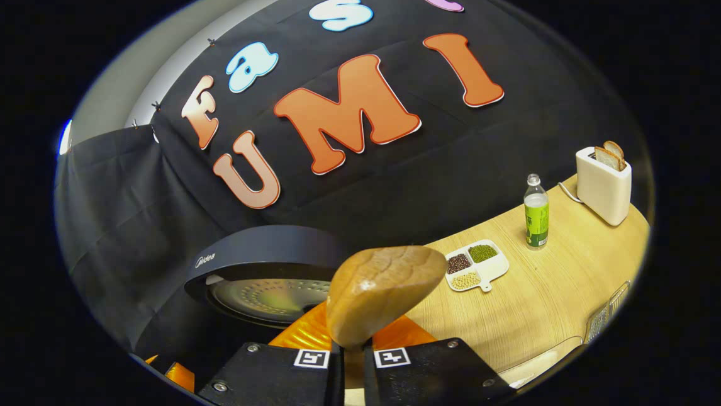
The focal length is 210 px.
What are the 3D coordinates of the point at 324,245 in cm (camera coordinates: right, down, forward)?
(-2.5, 3.3, 13.2)

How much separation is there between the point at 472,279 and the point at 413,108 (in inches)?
19.95

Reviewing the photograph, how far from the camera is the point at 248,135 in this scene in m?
0.560

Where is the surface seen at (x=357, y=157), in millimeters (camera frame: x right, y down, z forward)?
(-7, -149, 560)

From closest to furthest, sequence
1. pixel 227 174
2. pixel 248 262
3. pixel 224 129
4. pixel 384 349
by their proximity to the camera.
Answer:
pixel 384 349, pixel 248 262, pixel 224 129, pixel 227 174

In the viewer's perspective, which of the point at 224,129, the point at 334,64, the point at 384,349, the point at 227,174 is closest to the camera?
the point at 384,349

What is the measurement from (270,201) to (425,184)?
0.530 m

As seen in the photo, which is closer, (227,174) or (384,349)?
(384,349)

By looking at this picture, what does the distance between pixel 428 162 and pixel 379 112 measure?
0.681 ft

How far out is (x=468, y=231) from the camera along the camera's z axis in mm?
560

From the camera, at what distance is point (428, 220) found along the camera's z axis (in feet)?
2.014

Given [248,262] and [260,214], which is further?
[260,214]

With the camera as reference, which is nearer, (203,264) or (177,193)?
(203,264)

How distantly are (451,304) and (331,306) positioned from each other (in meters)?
0.413

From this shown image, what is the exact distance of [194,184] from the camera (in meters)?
0.650

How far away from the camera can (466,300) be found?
34.5 cm

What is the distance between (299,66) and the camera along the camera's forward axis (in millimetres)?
443

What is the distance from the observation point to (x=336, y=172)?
590mm

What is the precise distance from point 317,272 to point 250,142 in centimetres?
63.0

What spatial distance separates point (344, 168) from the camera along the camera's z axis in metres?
0.581

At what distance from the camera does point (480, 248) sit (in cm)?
45.4

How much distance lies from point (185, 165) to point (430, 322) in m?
1.086

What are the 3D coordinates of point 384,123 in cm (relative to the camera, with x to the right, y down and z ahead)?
(6.6, -24.6, 50.2)
